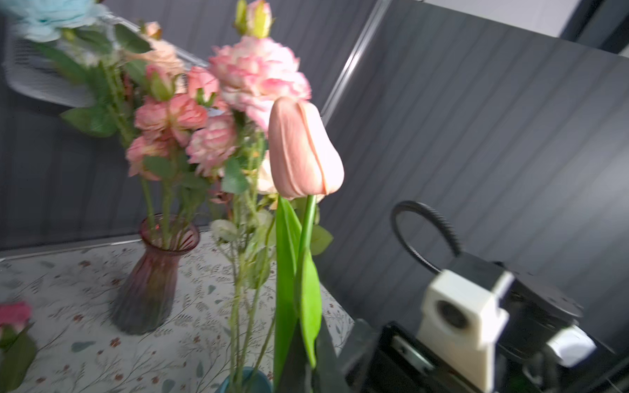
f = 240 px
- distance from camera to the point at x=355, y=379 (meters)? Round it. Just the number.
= 0.18
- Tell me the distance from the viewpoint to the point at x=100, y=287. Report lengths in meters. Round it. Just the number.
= 0.49
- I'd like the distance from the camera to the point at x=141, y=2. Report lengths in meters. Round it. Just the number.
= 0.40
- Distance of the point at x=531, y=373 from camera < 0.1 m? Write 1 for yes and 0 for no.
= 0
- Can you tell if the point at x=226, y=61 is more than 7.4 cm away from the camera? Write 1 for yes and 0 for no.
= 1
